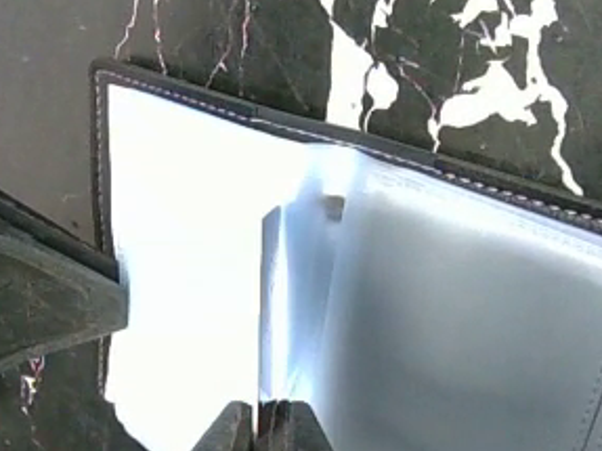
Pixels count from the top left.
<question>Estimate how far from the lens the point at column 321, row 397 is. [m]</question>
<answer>Roughly 0.189 meters.</answer>
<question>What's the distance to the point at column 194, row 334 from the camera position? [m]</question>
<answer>0.206 meters.</answer>
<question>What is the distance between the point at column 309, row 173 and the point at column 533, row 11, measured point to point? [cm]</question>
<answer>They're about 5.5 centimeters apart.</answer>
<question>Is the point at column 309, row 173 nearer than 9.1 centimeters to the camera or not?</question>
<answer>no</answer>
